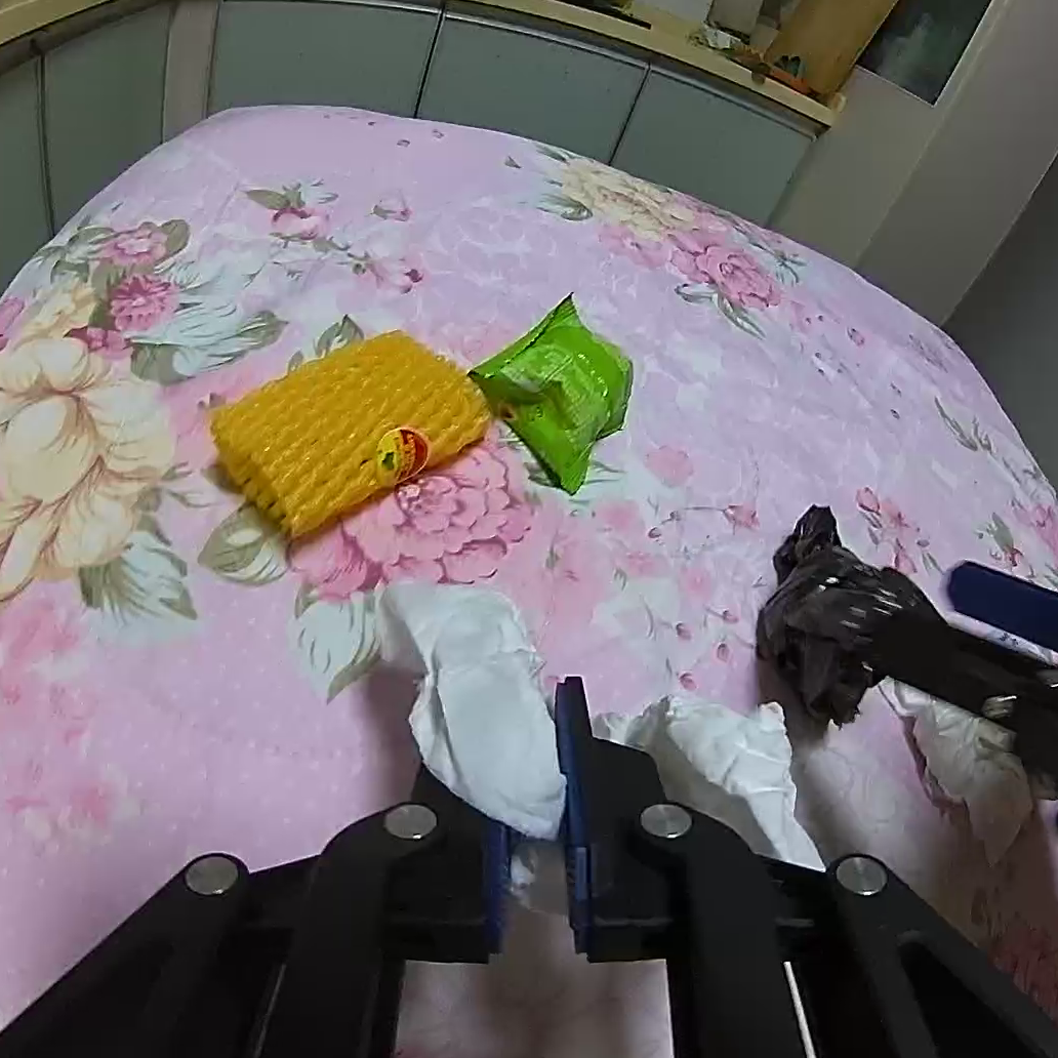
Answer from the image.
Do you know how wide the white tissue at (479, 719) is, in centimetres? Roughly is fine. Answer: 2 cm
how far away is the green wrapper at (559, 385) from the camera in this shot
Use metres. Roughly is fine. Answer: Approximately 0.20 m.
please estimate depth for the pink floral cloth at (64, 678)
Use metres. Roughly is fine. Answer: The depth is 0.12 m.
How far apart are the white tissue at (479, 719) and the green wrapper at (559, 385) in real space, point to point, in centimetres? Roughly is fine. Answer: They're about 13 cm apart.
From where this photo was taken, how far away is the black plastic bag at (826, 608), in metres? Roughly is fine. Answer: Somewhere near 0.16 m.
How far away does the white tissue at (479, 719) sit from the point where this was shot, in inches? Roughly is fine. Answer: It's roughly 4 in from the lens.
